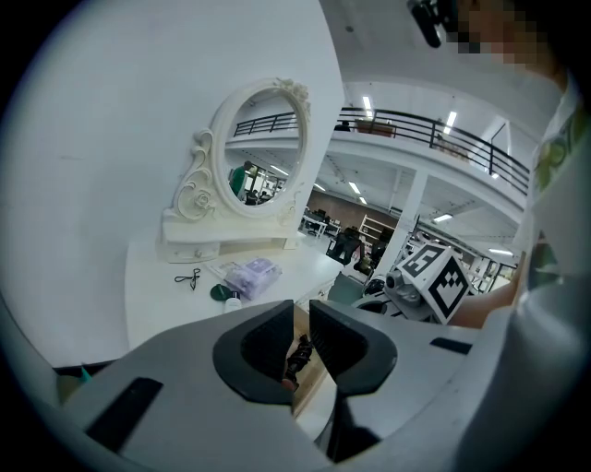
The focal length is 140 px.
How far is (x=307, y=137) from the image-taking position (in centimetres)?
68.8

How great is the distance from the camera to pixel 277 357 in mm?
81

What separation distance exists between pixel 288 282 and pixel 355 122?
3.72 metres

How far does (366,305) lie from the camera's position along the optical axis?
190mm

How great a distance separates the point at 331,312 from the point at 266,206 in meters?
0.67

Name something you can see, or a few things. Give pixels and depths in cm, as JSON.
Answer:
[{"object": "wipes pack", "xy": [251, 274], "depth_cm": 35.9}]

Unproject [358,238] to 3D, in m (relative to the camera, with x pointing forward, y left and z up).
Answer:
(2.636, -1.210, -0.078)

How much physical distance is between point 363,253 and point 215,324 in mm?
3084

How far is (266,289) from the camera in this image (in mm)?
409

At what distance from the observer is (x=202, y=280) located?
13.08 inches

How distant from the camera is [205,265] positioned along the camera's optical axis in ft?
1.28

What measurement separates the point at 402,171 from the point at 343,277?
2522 millimetres

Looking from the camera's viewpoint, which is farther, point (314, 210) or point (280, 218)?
point (314, 210)

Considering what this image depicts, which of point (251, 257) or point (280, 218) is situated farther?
point (280, 218)

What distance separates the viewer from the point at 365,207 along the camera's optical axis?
4.77 metres

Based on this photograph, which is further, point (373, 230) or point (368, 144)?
point (373, 230)

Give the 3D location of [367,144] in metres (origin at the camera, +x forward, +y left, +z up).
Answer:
(2.281, -1.353, 1.769)

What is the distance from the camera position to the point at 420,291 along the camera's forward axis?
4.80 inches
